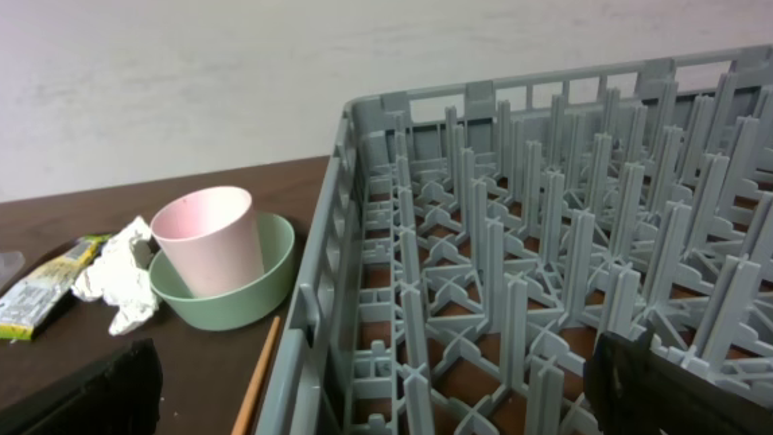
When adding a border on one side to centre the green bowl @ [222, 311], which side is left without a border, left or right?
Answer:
right
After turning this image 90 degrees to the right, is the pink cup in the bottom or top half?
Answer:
top
